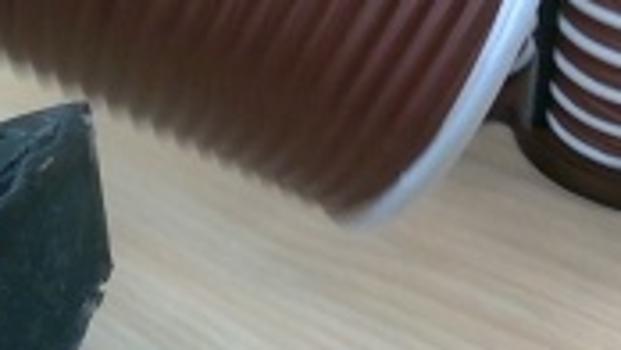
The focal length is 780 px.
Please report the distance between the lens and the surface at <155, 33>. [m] 0.095m
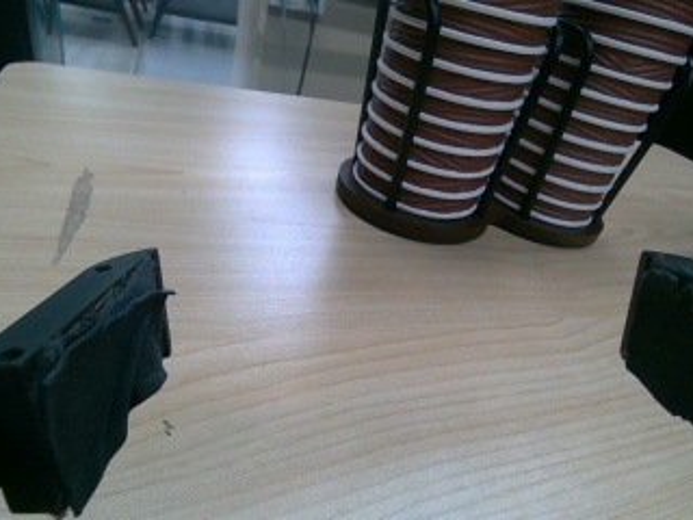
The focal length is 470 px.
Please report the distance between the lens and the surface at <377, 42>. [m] 0.287m
